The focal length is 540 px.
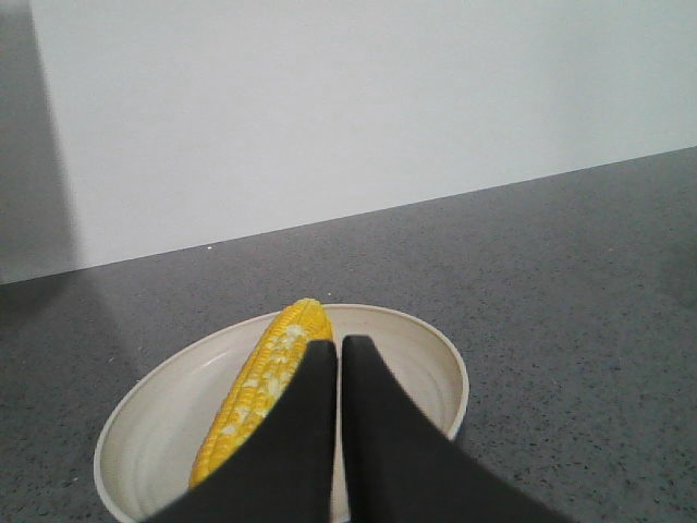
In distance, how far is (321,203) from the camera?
67.1 centimetres

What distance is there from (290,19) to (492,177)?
307 mm

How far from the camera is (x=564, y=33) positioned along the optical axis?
0.63m

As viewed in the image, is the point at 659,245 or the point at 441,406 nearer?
the point at 441,406

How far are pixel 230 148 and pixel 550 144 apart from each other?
0.39m

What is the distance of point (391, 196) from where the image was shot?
67.4 cm

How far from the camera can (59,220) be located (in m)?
0.65

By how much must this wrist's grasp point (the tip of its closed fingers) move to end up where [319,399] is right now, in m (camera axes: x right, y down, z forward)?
(-0.003, -0.004, -0.032)

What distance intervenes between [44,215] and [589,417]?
0.62 m

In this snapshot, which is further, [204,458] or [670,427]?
[670,427]

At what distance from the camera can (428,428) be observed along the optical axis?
8.1 centimetres

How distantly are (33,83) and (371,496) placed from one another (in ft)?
2.18

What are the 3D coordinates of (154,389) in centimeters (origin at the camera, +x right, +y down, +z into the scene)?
(-10.5, 8.6, 31.0)

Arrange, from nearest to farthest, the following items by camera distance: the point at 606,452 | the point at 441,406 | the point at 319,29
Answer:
1. the point at 606,452
2. the point at 441,406
3. the point at 319,29

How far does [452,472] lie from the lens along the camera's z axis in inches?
2.71

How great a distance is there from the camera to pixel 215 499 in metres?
0.06

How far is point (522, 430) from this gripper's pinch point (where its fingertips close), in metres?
0.17

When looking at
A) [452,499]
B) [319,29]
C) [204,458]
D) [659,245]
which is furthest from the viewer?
[319,29]

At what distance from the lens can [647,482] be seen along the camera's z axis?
216mm

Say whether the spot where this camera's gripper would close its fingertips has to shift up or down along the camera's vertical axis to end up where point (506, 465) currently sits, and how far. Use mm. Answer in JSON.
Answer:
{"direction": "down", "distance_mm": 69}

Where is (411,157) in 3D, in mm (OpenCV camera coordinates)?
(90, -100, 662)

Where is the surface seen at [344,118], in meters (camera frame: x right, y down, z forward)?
(0.008, -0.143, 0.640)

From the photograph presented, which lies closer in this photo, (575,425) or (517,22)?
(575,425)

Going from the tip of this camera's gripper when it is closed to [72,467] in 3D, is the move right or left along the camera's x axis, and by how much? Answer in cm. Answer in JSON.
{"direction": "left", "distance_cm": 14.1}

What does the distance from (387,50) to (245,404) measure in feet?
1.61

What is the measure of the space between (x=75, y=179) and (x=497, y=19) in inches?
20.57

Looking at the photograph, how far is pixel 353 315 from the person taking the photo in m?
0.35
